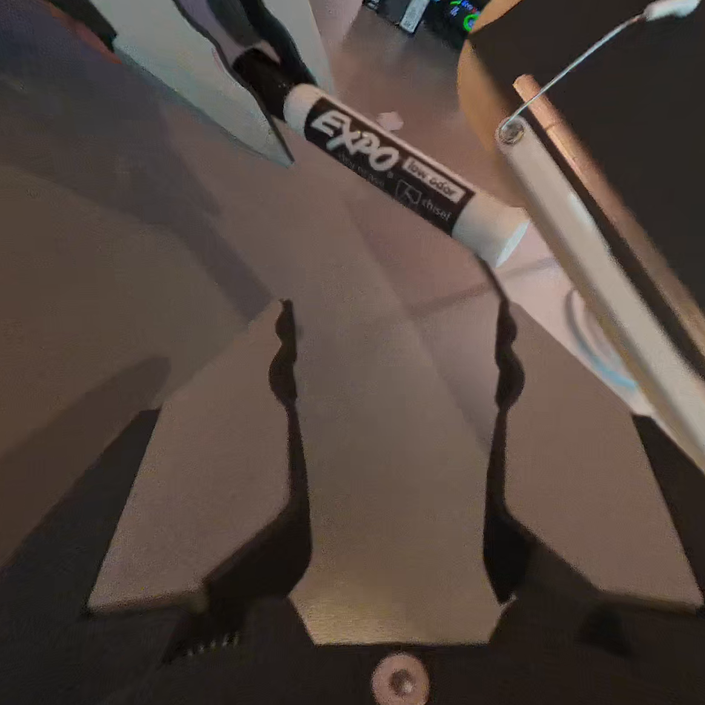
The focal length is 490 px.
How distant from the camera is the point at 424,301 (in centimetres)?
27.7

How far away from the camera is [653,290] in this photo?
198 millimetres

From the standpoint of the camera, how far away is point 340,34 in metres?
0.37

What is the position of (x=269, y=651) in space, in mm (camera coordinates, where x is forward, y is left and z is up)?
(54, 8, -32)

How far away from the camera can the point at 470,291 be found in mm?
297

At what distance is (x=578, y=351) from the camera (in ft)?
1.01

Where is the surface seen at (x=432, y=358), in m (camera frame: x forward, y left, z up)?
(0.260, -0.045, -0.003)

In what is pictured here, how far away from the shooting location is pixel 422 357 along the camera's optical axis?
25.8cm

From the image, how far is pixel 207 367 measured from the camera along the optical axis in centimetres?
10.6

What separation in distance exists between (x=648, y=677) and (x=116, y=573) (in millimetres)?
64

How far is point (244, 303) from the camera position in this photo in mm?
230

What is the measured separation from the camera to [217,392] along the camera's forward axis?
9.9 centimetres

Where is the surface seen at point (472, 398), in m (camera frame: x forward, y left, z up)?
(0.258, -0.066, -0.025)
